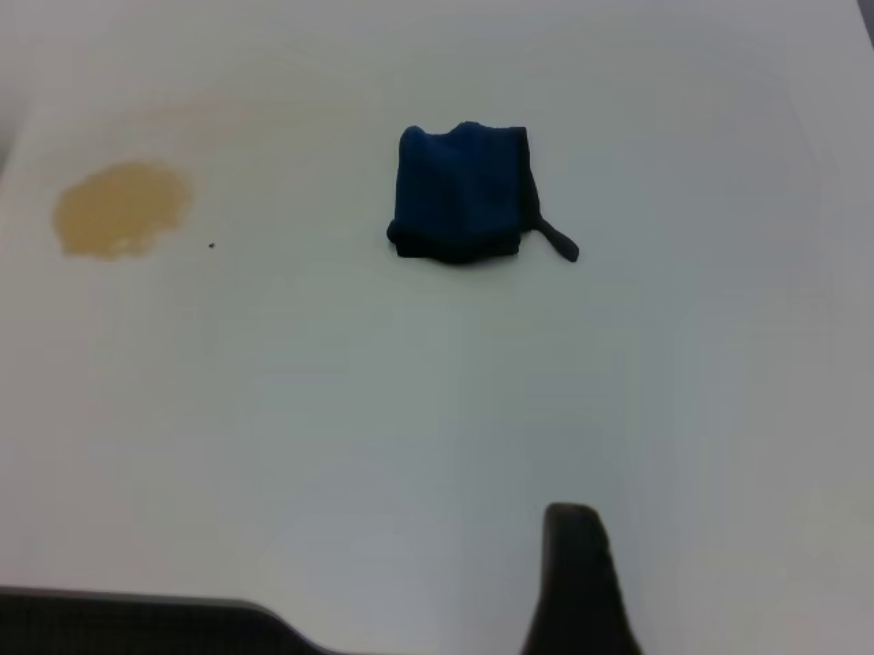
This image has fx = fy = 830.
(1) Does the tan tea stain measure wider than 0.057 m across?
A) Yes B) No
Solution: A
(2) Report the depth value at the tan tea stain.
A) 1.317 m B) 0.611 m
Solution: B
